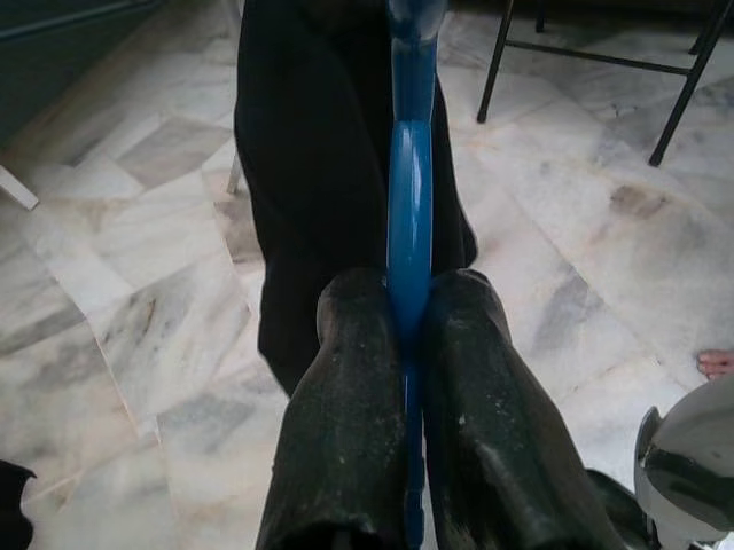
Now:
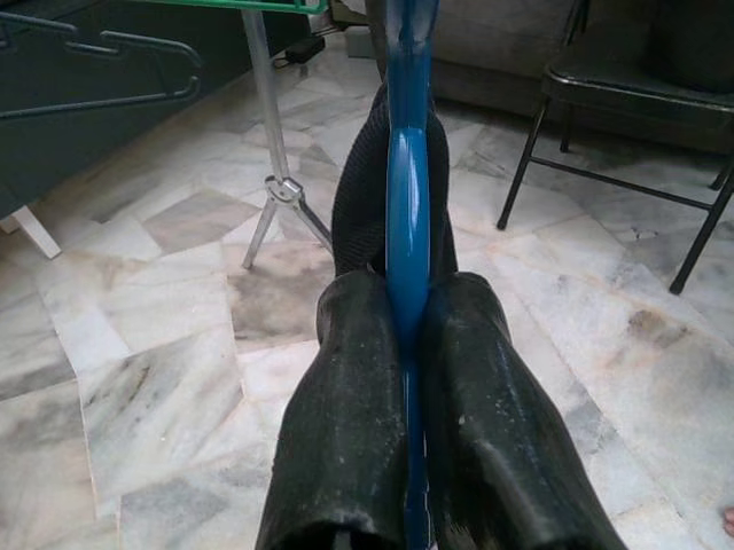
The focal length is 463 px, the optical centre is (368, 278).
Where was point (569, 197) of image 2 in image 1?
[547, 81]
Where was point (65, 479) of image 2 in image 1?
[101, 409]
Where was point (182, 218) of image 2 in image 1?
[157, 150]
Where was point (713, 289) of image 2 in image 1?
[691, 156]
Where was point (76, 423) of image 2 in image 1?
[97, 359]
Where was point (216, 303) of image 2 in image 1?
[208, 231]
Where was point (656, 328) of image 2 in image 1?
[637, 201]
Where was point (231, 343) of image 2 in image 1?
[230, 267]
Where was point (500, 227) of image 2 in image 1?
[480, 120]
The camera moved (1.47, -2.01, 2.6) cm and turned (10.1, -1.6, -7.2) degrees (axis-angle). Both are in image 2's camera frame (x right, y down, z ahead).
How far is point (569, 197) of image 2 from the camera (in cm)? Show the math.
Same point in image 1: (547, 81)
Lens distortion: small
With the camera's turn undone = (547, 81) rotated by (-10.1, 1.6, 7.2) degrees = (570, 193)
Parallax in y = 193 − 197 = -4 px, too small to triangulate
Depth by eye ≈ 125.3 cm
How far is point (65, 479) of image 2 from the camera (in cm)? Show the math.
Same point in image 1: (101, 409)
Lens distortion: small
With the camera's turn undone = (101, 409) rotated by (-10.1, 1.6, 7.2) degrees = (82, 463)
Parallax in x = 82 − 65 = 17 px
Pixels from centre = 82 − 368 = -286 px
Depth = (focal length × move right − pixels from centre × move ahead) ÷ parallax = (463 × 1.47 − (-286) × 2.6) ÷ 17 = (680.61 − (-743.6)) ÷ 17 = 1424.21 ÷ 17 = 83.8 cm
